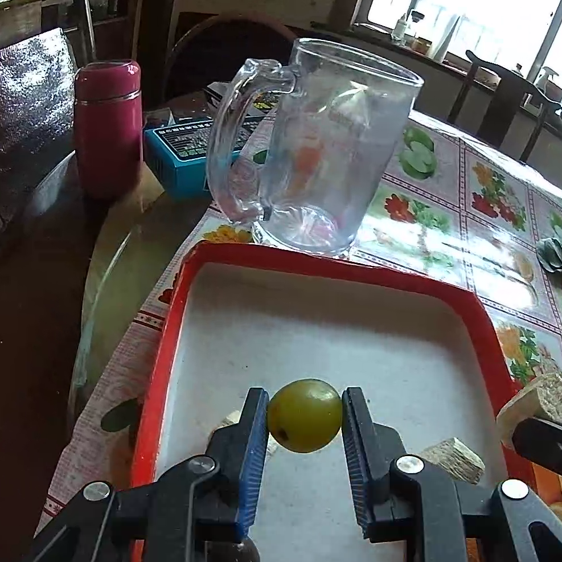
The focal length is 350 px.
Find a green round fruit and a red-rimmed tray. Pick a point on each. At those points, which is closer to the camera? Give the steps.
Green round fruit: pixel (304, 415), depth ≈ 10.9 cm
Red-rimmed tray: pixel (321, 270), depth ≈ 22.5 cm
Depths: 10.9 < 22.5
Closer to the camera: green round fruit
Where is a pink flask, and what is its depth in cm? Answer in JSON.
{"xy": [108, 128], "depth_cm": 24.6}
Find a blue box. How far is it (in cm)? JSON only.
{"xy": [176, 154], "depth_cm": 25.5}
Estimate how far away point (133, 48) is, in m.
1.031
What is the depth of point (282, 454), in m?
0.165
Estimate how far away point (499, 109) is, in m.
1.103
